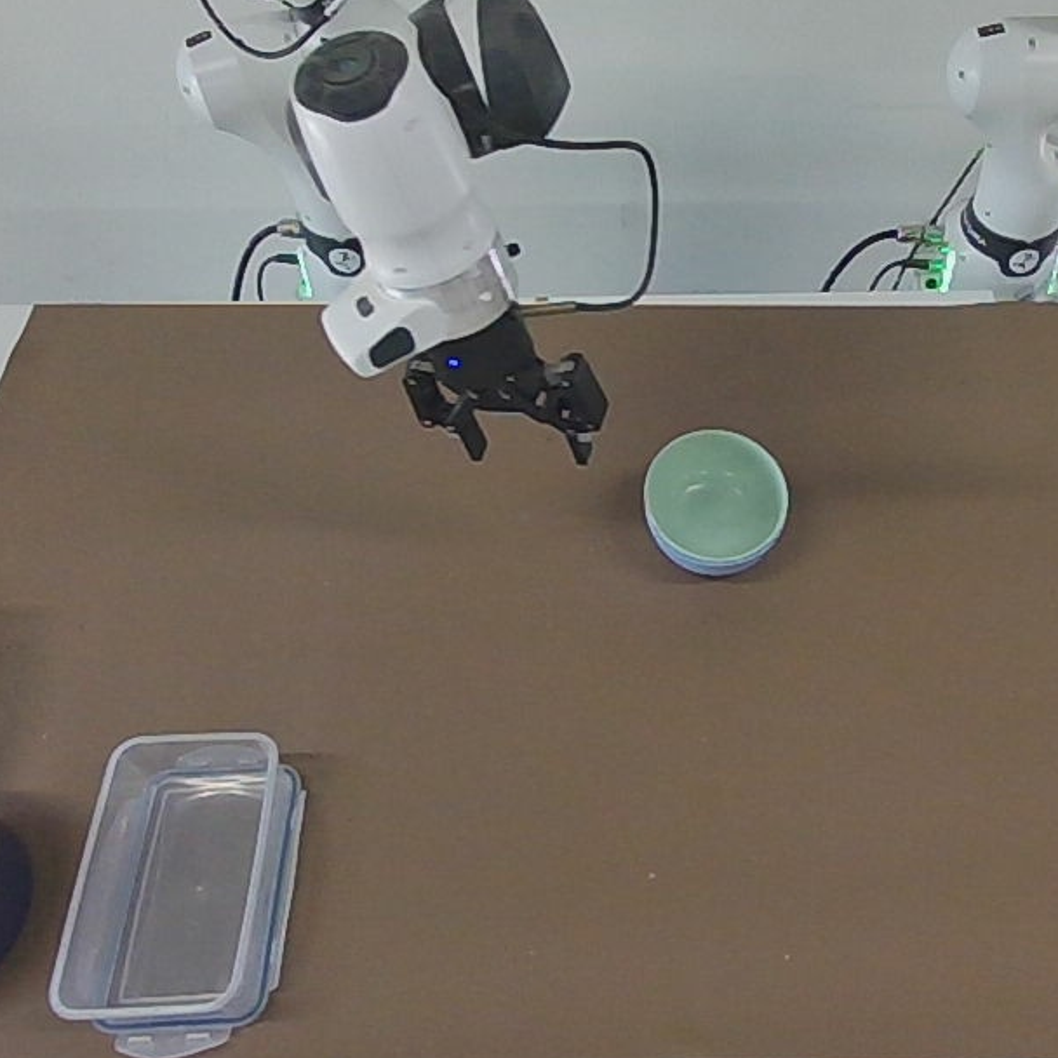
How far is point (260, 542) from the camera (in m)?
1.045
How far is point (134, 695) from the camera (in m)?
0.949
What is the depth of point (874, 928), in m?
0.846
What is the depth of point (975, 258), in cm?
134.0
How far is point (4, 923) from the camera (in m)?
0.806
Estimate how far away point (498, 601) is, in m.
1.015
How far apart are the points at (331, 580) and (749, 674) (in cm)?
40.8
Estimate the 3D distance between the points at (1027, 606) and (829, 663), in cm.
20.5
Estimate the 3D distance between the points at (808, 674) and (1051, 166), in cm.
66.7
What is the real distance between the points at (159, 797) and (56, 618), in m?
0.227
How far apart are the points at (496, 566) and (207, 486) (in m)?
0.314
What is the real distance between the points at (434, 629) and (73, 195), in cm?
133.0
